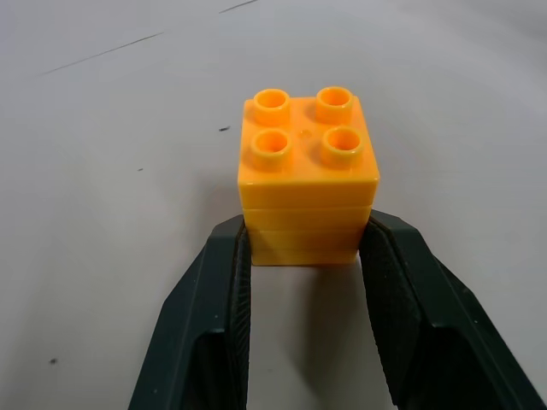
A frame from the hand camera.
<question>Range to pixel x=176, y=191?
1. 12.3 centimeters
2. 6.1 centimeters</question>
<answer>1. 12.3 centimeters</answer>
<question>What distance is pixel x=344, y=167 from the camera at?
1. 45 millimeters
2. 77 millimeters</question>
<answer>2. 77 millimeters</answer>
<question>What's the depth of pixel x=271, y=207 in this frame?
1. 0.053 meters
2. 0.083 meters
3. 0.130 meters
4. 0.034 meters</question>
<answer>2. 0.083 meters</answer>
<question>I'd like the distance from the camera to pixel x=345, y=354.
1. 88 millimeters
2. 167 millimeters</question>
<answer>1. 88 millimeters</answer>
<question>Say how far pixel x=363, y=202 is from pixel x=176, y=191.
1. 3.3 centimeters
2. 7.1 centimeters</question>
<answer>2. 7.1 centimeters</answer>
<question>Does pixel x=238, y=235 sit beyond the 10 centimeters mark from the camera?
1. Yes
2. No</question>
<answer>2. No</answer>
